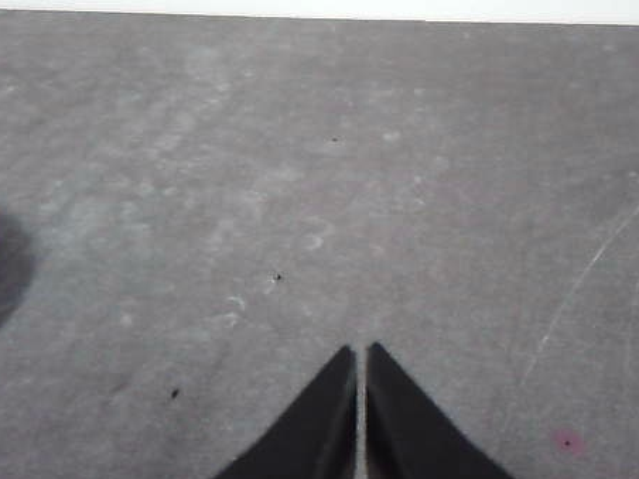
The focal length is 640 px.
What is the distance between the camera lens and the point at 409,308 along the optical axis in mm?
313

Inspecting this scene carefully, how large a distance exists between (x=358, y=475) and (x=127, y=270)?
0.17m

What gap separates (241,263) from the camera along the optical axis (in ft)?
1.15

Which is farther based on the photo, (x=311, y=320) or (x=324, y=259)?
(x=324, y=259)

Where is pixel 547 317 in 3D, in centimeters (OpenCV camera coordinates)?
(11.0, 3.7, 30.3)

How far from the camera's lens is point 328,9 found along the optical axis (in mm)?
691

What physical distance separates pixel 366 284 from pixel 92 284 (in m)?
0.14

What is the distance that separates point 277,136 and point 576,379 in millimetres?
282

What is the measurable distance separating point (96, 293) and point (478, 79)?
36.9cm

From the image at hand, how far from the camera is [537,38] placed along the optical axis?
62.8cm

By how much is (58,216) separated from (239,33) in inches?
13.78

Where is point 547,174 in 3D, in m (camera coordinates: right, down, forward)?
(0.151, -0.043, 0.412)

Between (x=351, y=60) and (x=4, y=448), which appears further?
(x=351, y=60)

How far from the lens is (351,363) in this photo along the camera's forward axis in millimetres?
115

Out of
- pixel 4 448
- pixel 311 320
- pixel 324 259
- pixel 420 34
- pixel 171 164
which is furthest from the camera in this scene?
pixel 420 34

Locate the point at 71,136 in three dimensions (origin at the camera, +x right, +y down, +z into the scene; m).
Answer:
(-0.184, -0.077, 0.486)

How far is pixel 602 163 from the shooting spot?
421mm

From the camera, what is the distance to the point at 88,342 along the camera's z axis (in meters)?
0.31

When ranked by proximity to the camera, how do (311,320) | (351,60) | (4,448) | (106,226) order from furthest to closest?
(351,60) → (106,226) → (311,320) → (4,448)

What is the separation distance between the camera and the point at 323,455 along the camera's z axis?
0.274 ft

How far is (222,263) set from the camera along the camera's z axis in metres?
0.35

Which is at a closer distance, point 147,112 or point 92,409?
point 92,409

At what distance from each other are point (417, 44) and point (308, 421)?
1.928 ft
